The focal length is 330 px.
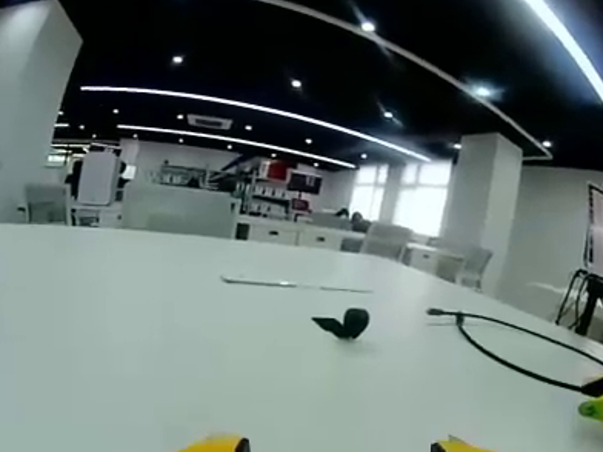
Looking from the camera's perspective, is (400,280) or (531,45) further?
(531,45)

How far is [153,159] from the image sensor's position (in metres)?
6.29

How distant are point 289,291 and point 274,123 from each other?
6040 millimetres

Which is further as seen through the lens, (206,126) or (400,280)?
(206,126)

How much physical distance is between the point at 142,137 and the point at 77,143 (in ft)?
4.83

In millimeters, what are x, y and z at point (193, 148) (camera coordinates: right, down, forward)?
(-2346, -1744, 6654)

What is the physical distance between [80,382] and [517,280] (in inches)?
233.27

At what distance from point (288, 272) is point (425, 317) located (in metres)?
0.31

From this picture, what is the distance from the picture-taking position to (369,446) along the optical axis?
0.553 ft

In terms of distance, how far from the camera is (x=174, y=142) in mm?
6438

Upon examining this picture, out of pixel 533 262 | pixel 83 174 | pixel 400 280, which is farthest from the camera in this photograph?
pixel 533 262

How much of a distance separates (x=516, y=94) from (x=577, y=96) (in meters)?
0.78

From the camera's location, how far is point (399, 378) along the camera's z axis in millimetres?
272

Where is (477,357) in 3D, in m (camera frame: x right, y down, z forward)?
(0.227, 0.163, 0.347)

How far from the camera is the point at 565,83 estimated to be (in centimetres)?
231.4

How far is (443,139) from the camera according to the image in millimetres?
5261

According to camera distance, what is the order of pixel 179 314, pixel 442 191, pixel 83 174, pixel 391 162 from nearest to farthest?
1. pixel 179 314
2. pixel 83 174
3. pixel 442 191
4. pixel 391 162

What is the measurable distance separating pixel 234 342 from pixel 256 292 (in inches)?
7.76

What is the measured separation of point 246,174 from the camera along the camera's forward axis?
6.28 meters

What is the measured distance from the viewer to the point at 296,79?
13.876 feet

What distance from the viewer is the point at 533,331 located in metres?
0.51

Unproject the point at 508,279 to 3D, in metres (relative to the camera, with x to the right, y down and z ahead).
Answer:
(3.632, 0.805, 4.822)

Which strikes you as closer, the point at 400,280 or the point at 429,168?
the point at 400,280
